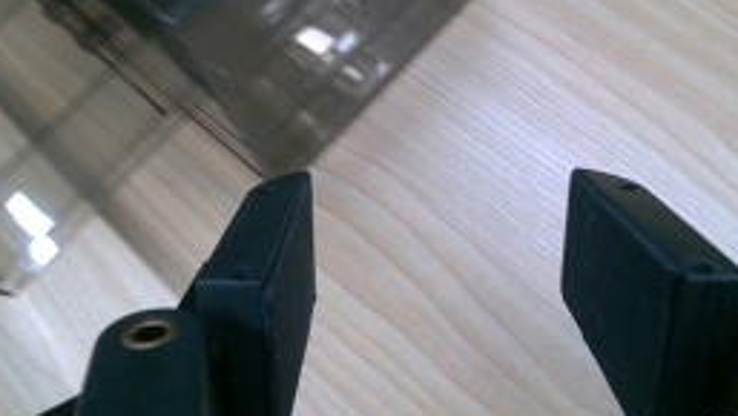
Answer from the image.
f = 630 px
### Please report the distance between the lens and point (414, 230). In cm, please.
23.5

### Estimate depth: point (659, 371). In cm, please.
7.4

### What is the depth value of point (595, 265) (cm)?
9.1

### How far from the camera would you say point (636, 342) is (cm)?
7.9

